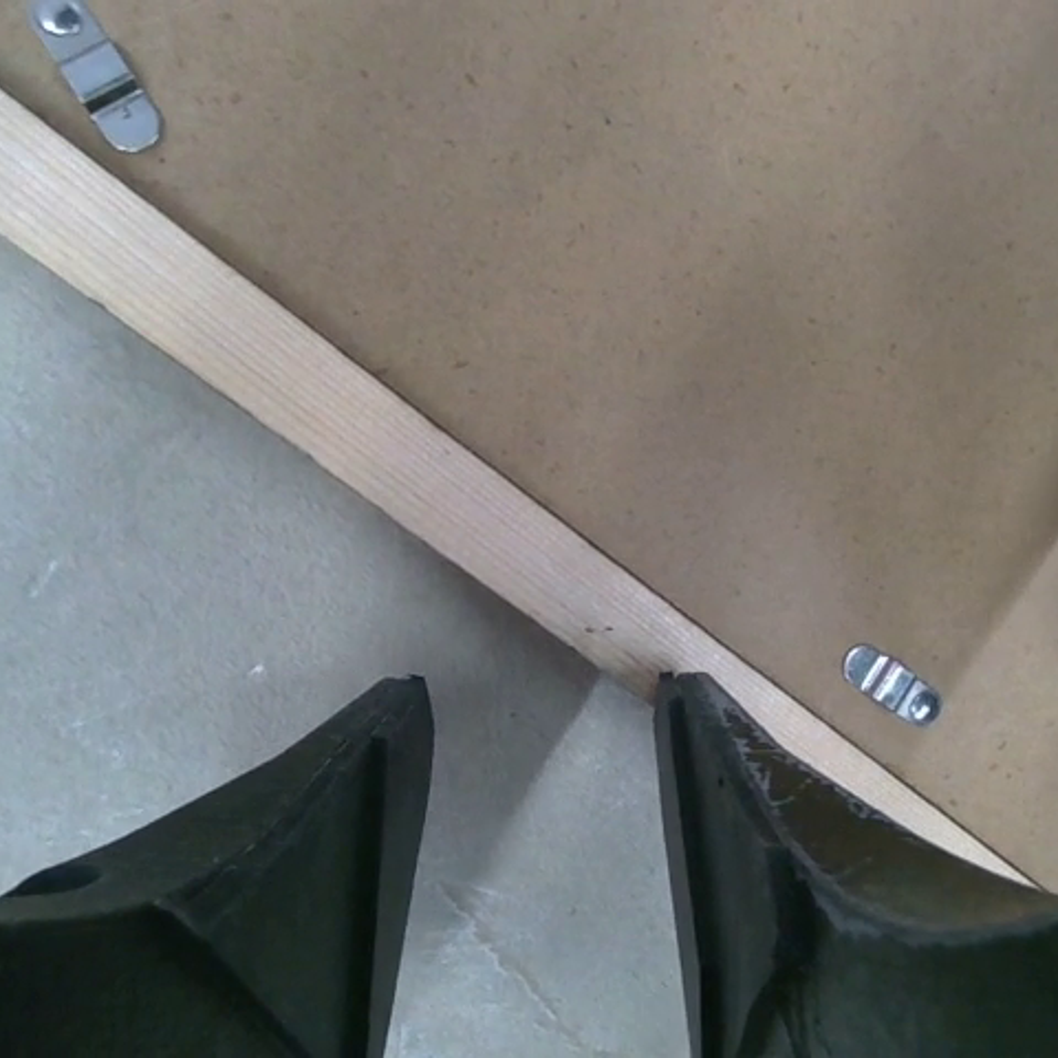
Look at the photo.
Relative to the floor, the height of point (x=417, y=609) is 0 mm.
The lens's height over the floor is 153 mm.
